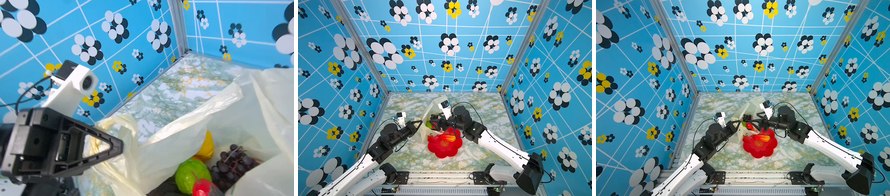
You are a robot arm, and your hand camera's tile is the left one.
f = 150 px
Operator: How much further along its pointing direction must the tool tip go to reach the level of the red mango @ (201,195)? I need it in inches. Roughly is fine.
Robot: about 4 in
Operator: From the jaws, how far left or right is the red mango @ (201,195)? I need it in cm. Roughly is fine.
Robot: right by 10 cm
